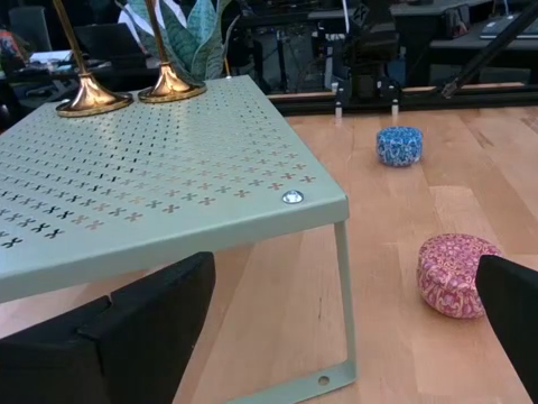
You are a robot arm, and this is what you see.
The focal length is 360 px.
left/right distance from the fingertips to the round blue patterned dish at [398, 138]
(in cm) 10.7 centimeters to the right
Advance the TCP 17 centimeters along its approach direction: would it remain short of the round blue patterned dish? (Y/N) Y
